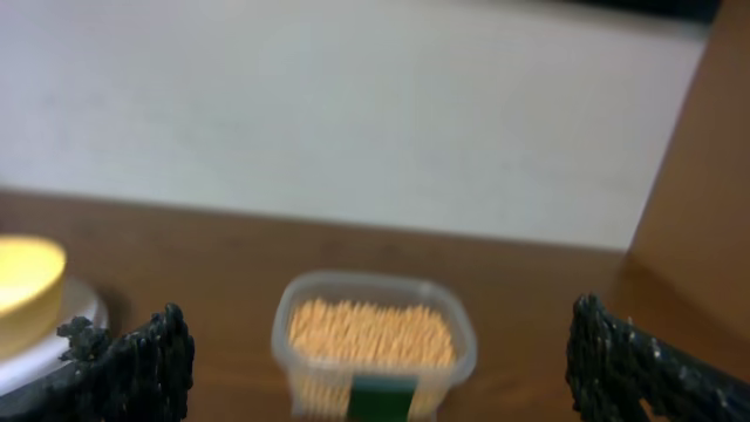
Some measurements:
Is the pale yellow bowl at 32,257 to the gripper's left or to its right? From what I can see, left.
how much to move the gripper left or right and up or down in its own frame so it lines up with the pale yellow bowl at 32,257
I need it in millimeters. It's 286 mm to the left and 97 mm down.
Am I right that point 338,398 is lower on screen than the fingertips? Yes.
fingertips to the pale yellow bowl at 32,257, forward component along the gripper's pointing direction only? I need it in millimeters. About 197 mm along the axis.
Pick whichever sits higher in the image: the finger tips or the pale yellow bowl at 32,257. In the image, the pale yellow bowl at 32,257 appears higher than the finger tips.
